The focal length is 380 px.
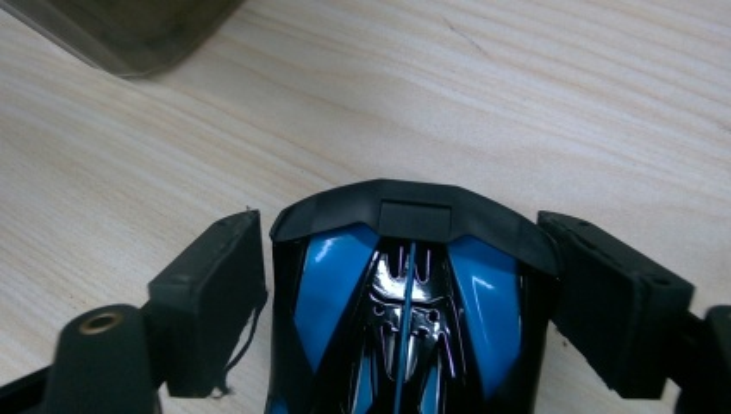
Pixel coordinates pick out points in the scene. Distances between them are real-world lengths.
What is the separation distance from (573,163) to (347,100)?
80mm

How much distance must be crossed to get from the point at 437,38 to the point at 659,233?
100 millimetres

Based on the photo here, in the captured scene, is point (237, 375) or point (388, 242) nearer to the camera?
point (388, 242)

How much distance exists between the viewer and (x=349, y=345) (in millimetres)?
75

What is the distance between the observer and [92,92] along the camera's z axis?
14.7 cm

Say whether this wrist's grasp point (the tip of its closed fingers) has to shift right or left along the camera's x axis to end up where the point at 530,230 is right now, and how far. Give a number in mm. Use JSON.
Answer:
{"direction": "right", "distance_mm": 26}

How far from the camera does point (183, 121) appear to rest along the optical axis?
0.140 m

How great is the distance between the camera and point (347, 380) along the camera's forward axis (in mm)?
75

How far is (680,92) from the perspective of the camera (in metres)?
0.128

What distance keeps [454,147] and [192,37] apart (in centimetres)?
11.0

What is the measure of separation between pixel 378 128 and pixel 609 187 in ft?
0.258

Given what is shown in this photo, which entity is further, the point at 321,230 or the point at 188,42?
the point at 188,42

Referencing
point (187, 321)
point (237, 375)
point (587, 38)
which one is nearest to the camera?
point (187, 321)

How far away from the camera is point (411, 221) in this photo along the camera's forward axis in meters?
0.077

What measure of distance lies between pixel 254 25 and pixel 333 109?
5.2cm

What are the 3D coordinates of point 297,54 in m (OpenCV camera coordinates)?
(-0.026, -0.059, 0.144)

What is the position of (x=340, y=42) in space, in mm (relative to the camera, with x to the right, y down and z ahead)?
(-9, -63, 144)

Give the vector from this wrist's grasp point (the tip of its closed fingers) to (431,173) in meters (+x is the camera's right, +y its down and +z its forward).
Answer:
(0.014, -0.018, 0.015)

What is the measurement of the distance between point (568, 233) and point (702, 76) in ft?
0.329

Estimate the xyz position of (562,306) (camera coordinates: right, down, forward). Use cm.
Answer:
(4.4, 2.2, 8.3)

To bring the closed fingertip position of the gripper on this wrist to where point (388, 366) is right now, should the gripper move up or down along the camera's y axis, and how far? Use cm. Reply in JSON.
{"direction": "down", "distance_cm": 2.5}

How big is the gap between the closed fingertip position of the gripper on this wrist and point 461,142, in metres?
0.041

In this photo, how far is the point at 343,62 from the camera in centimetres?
14.1

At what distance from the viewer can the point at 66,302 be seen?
0.125 m

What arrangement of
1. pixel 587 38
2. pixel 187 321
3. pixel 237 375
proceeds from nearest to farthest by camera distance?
pixel 187 321
pixel 237 375
pixel 587 38

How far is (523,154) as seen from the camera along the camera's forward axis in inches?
4.97

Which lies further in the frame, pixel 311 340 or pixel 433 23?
pixel 433 23
